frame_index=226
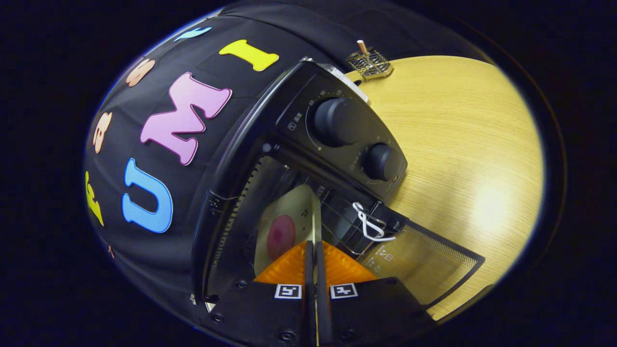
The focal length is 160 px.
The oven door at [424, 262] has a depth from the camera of 11.5 cm.
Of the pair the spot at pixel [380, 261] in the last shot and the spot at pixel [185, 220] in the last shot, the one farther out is the spot at pixel [185, 220] in the last shot.
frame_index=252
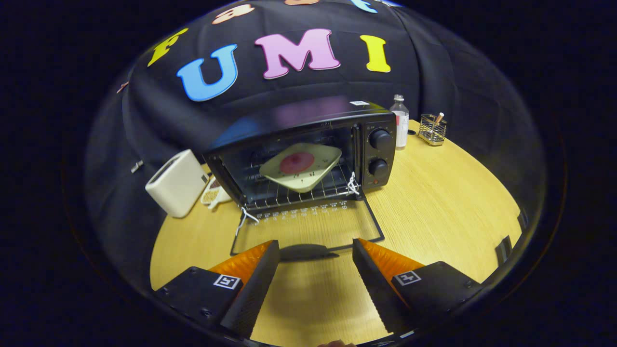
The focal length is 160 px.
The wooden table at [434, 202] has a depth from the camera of 26.2 cm.
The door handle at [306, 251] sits 23.8 cm from the camera.
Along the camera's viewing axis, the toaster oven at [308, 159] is 31.6 cm out.
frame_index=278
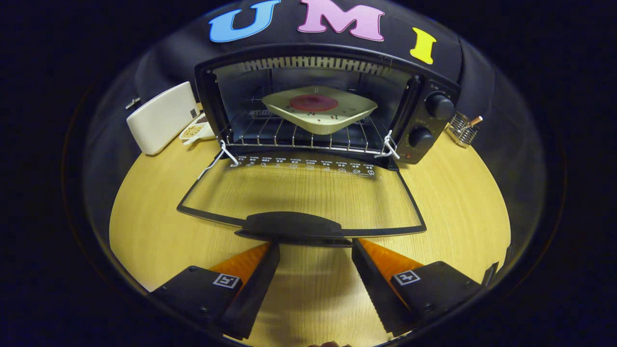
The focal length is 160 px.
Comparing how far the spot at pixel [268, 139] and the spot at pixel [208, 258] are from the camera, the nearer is the spot at pixel [208, 258].
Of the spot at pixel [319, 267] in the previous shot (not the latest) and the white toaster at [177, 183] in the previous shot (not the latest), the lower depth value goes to the spot at pixel [319, 267] in the previous shot (not the latest).
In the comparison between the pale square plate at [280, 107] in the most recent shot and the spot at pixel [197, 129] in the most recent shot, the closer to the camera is the pale square plate at [280, 107] in the most recent shot.
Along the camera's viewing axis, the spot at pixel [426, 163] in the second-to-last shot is 36.8 cm out.
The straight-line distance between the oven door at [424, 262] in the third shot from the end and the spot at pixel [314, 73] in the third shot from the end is 21.9 cm.
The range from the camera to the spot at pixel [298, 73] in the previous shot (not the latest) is 53.3 cm.
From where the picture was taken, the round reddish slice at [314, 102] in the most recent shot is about 20.4 cm away.
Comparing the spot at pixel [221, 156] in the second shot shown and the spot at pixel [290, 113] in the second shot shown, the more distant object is the spot at pixel [290, 113] in the second shot shown.
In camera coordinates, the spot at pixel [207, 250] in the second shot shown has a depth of 26.8 cm.
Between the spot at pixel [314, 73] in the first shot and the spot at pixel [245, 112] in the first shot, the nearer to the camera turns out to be the spot at pixel [314, 73] in the first shot.
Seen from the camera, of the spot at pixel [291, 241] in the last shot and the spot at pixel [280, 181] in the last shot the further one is the spot at pixel [280, 181] in the last shot.
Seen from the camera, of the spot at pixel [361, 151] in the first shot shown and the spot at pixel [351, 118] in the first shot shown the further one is the spot at pixel [361, 151] in the first shot shown.
